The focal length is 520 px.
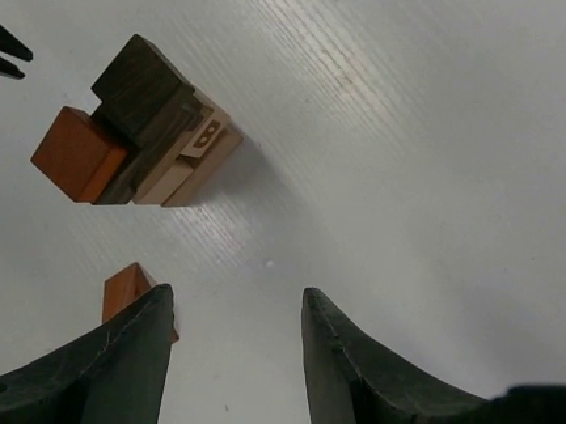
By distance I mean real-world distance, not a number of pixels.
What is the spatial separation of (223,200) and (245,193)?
1.5 centimetres

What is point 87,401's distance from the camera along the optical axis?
0.240ft

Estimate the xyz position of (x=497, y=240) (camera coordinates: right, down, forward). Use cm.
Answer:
(11.6, 1.6, 28.6)

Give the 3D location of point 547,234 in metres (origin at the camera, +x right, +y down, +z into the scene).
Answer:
(0.140, 0.012, 0.280)

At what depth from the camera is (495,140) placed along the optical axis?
28.5cm

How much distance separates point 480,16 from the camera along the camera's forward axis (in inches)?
11.26

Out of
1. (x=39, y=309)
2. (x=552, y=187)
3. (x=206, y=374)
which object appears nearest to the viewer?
(x=552, y=187)

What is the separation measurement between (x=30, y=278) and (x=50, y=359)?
301mm

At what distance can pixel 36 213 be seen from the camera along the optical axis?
35.3 cm

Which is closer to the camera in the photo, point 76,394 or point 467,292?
point 76,394

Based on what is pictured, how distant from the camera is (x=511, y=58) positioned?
283 millimetres

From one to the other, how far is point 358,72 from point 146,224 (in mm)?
163

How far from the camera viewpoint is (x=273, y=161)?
0.31m

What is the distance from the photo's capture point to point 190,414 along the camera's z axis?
33.0 cm

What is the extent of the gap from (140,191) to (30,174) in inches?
5.70

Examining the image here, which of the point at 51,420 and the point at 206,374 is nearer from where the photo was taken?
the point at 51,420

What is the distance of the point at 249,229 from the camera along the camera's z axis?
31.8 centimetres
